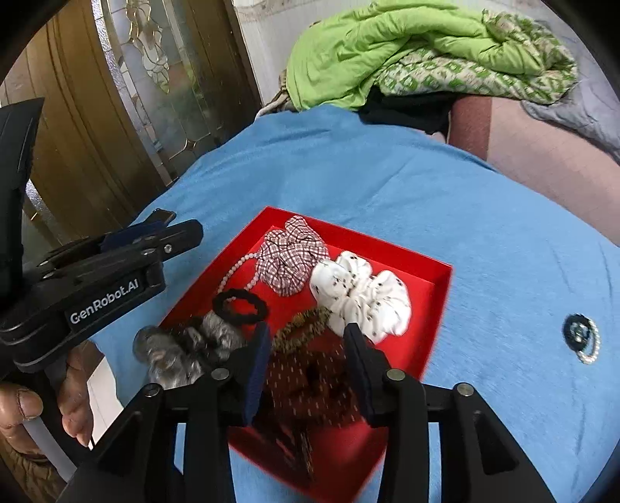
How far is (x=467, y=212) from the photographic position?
0.288 m

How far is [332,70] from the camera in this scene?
459mm

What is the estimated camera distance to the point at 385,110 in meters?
0.483

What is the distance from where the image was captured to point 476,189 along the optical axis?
1.053 feet

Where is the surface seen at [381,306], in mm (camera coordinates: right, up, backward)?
(65, -34, -197)

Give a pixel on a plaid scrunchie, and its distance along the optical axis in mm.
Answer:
(291, 254), 241 mm

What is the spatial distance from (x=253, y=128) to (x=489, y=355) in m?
0.712

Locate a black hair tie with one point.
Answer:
[240, 306]

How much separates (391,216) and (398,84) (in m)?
0.400

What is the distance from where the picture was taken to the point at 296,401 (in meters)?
0.136

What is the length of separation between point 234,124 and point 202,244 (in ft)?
2.781

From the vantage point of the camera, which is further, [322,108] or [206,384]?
[322,108]

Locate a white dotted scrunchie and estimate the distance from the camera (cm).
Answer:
(360,296), 20.3 cm

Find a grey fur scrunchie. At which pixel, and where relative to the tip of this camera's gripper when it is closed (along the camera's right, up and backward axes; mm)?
[182, 348], offset (-103, -31, -40)

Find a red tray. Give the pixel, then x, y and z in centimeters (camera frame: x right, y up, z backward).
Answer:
(434, 294), at (13.4, -2.9, -22.0)

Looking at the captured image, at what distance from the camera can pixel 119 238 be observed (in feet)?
0.419

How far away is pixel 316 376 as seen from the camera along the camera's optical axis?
0.154 meters

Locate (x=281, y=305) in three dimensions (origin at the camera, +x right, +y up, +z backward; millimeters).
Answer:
(-24, -39, -239)

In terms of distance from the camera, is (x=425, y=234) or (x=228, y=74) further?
(x=228, y=74)

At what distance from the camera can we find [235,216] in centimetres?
35.3

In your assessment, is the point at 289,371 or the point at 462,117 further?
the point at 462,117

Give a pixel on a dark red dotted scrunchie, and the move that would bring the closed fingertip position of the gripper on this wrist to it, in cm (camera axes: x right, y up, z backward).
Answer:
[310,387], offset (0.2, -4.5, -1.7)

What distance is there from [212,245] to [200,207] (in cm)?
11.8
